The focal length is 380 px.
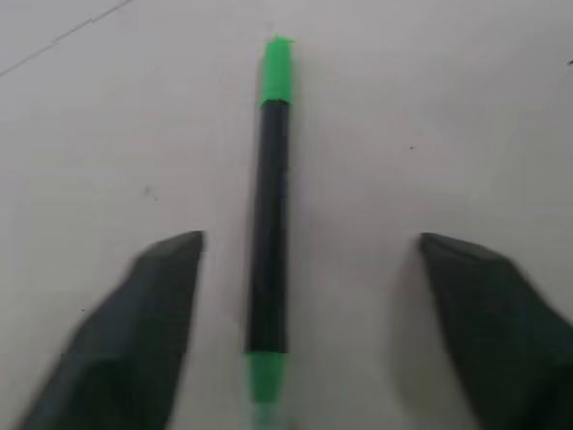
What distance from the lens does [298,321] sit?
10.1 cm

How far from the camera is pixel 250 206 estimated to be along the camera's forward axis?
0.121 m

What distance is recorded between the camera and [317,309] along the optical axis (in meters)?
0.102

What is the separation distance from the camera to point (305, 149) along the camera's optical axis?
12.6 centimetres

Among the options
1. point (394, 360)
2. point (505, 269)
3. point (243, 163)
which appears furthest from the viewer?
point (243, 163)

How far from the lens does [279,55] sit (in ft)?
0.452

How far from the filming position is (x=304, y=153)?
4.93 inches

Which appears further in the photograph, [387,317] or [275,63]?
[275,63]

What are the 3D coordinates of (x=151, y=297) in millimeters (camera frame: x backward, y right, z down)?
(-67, -24, 15)

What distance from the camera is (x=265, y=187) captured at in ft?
0.373

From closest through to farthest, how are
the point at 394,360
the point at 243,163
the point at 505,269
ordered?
1. the point at 505,269
2. the point at 394,360
3. the point at 243,163

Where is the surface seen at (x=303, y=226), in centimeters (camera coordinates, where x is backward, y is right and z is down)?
(-11.3, 0.5, 0.3)

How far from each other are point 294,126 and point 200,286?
6.2 cm

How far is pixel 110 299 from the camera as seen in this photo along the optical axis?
0.218ft

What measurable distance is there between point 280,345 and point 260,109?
0.254 ft

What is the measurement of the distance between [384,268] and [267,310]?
0.109 feet

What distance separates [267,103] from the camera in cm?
12.8

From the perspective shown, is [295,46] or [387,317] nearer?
[387,317]

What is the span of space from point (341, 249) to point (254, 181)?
37 mm

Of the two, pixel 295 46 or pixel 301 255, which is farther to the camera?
pixel 295 46

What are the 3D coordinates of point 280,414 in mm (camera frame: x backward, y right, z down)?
(-91, -1, 48)

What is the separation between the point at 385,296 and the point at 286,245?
1.17 inches
